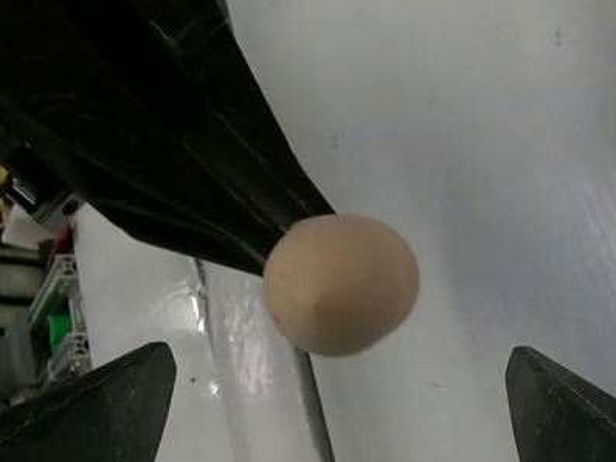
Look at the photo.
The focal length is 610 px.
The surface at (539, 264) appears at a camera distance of 0.261 m.
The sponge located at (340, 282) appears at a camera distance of 0.126 m.
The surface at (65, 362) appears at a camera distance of 0.889 m.
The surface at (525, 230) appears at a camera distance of 0.268 m.
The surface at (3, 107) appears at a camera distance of 0.140 m.
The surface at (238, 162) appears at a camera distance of 0.162 m.
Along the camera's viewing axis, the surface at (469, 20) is 0.299 m out.
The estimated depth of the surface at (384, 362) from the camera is 0.347 m.
